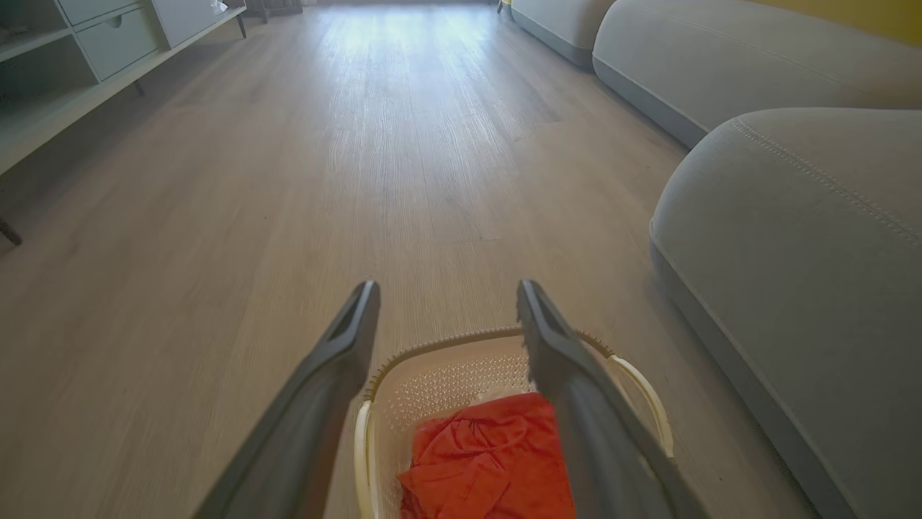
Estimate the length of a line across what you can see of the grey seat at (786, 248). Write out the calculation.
Physical span ≈ 45.5 cm
Endpoints: (786, 109), (786, 461)
Span in the image = 461 - 109 = 352 px
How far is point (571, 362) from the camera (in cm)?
7.4
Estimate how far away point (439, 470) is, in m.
0.408
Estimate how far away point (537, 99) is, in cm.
135.2
